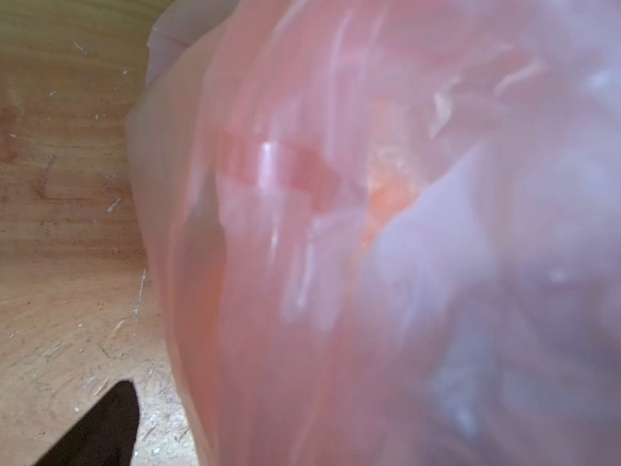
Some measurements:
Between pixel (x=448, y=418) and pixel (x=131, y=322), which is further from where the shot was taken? Pixel (x=131, y=322).
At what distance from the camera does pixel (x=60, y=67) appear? 15.4 cm.
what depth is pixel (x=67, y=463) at 6.6 cm.
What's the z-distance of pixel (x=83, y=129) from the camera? 16.0 cm.
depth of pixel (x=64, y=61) 15.5 cm.
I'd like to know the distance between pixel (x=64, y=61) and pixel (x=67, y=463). 16.7 cm.
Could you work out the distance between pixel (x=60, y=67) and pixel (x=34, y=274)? 9.4 cm.
